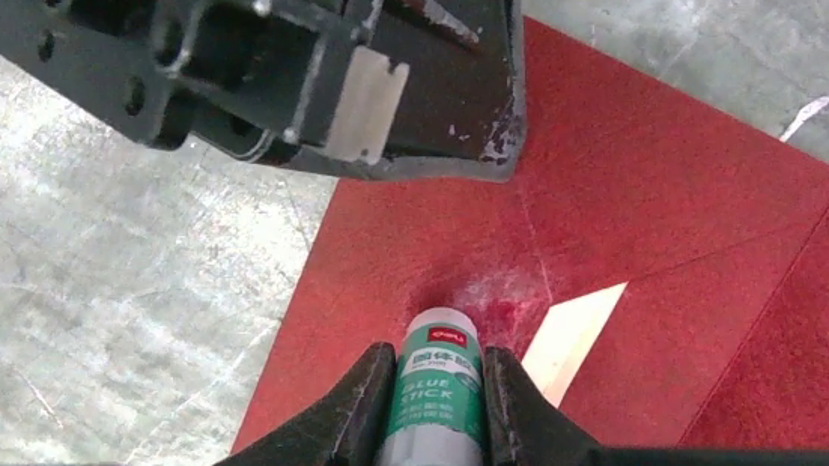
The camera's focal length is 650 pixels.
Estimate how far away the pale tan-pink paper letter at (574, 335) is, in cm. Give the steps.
True span ≈ 1.4 cm
Endpoints: (545, 318), (592, 345)
Span in the image = √((592 − 545)² + (345 − 318)²) = 54 px
Distance = focal length × true span / span in the image = 650 × 1.4 / 54 = 16.9 cm
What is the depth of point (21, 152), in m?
0.158
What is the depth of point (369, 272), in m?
0.162
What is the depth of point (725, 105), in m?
0.151
